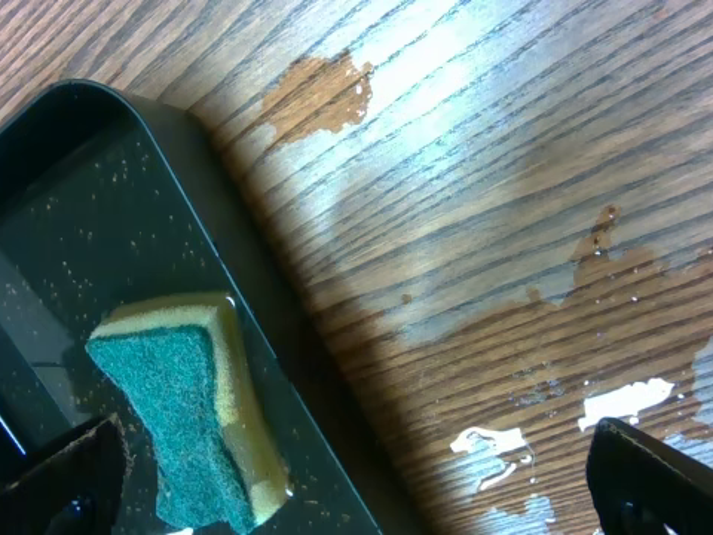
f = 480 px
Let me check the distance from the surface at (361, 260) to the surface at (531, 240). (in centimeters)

5.9

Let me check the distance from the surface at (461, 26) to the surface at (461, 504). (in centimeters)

17.8

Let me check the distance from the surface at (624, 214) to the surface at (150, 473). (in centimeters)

22.7

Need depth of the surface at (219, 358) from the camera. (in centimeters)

17.5

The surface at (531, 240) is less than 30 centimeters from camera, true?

Yes.

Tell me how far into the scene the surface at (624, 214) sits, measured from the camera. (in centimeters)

15.0

